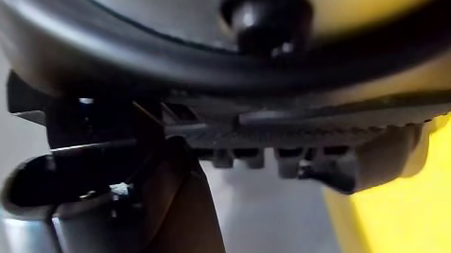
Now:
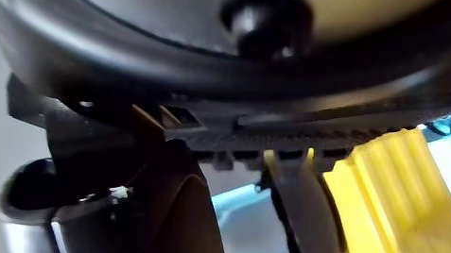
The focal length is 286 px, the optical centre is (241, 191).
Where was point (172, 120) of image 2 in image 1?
on the gripper
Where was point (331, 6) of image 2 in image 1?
moved
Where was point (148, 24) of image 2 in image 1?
moved
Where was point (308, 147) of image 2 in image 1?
on the gripper
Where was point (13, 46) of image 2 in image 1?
on the gripper
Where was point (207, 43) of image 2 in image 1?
moved
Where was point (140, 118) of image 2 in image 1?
on the gripper
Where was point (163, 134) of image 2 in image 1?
on the gripper
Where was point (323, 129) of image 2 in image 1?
on the gripper
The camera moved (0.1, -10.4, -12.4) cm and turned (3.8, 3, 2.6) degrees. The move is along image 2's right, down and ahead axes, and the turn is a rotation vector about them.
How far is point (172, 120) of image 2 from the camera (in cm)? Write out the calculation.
In image 1: it moves with the camera, so can't triangulate
Depth by eye ≈ 6.7 cm
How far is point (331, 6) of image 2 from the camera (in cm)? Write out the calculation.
In image 1: it moved, so can't triangulate
Depth by eye ≈ 4.9 cm
